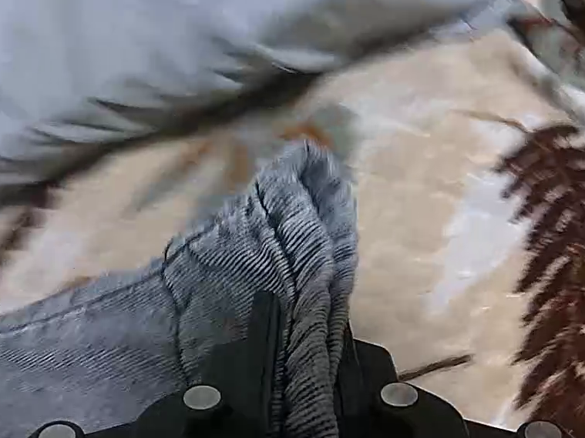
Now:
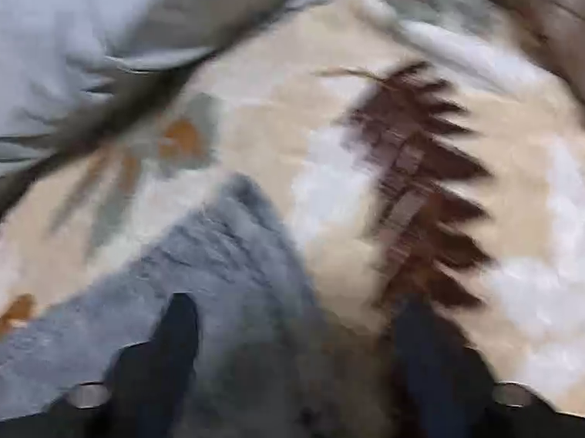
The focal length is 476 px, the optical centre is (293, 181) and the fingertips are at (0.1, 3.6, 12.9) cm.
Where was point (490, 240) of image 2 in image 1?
out of view
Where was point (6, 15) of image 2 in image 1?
out of view
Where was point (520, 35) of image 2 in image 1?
out of view
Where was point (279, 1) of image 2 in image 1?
[421, 27]
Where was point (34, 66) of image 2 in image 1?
[163, 33]
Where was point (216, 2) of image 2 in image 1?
[373, 15]
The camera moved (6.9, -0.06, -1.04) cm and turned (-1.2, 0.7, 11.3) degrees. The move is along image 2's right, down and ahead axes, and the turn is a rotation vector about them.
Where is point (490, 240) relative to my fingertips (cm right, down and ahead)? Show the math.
Same point in image 1: out of view, so can't triangulate
Estimated depth: about 17.0 cm
Right of the camera: about 7.5 cm
Down from the camera: about 2.3 cm
From the fingertips = (right, down, depth) - fingertips = (7.5, 2.3, 17.0) - (0.1, 3.6, 12.9) = (7.4, -1.3, 4.1) cm
Would closing now pinch that exact spot? no
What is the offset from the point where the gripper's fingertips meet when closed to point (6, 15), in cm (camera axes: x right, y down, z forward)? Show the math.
Same point in image 1: out of view, so can't triangulate
Estimated depth: about 25.1 cm
Right of the camera: about -18.4 cm
Down from the camera: about -10.7 cm
From the fingertips = (right, down, depth) - fingertips = (-18.4, -10.7, 25.1) - (0.1, 3.6, 12.9) = (-18.5, -14.3, 12.2) cm
Would closing now pinch that exact spot? no
